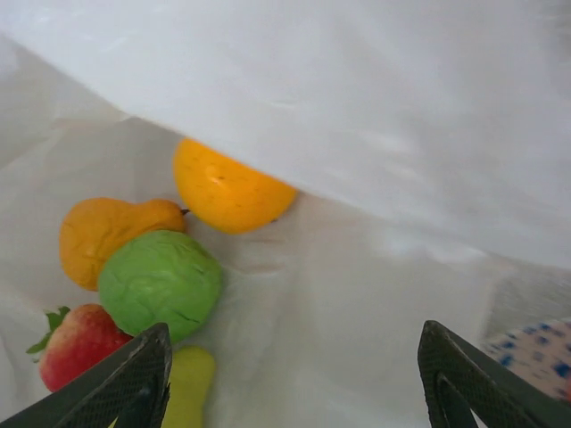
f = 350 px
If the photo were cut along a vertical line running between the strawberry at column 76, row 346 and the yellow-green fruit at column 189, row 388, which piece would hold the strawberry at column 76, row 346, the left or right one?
Left

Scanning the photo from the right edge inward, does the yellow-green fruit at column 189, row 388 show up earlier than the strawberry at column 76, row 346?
Yes

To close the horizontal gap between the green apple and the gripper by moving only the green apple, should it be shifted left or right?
Right

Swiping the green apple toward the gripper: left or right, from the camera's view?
Right

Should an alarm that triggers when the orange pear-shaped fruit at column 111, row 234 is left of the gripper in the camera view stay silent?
No

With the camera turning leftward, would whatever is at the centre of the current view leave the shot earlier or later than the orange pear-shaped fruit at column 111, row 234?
Earlier

